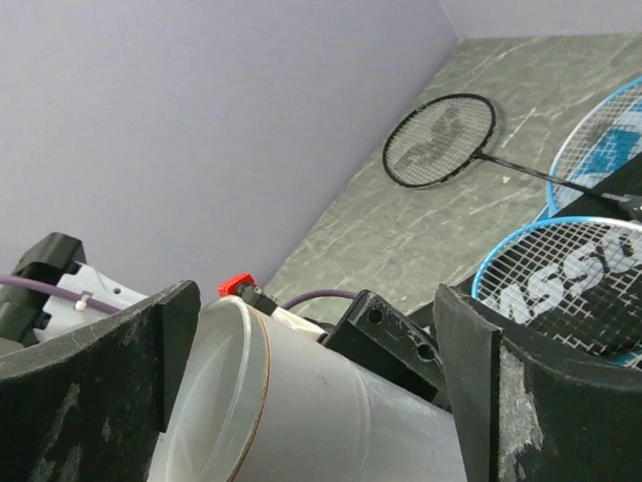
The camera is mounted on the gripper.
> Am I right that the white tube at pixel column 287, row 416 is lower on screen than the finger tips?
yes
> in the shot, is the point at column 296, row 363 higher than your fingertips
no
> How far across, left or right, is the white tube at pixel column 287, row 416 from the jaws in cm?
left: 0.7
